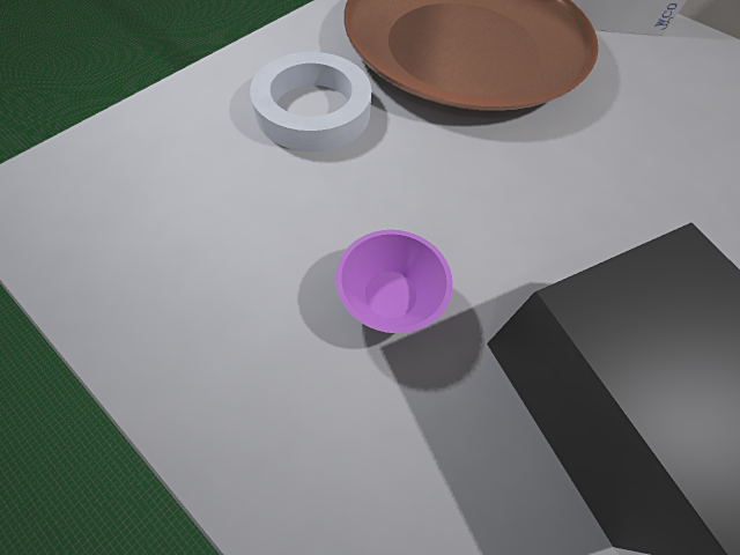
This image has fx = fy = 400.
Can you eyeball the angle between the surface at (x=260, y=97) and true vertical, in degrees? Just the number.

90

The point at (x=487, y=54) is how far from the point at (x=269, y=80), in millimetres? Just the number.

244

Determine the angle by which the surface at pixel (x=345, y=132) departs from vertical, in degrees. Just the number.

0

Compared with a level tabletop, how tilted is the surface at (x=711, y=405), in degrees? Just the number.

0

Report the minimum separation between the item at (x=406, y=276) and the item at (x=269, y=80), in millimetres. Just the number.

117

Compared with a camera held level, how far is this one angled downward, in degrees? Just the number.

61

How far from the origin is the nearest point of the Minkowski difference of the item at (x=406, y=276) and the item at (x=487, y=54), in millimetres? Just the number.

153

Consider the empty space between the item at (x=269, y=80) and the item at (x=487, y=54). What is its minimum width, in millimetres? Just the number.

8

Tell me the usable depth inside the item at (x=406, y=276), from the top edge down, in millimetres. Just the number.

25

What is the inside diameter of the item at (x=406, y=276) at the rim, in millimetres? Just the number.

72

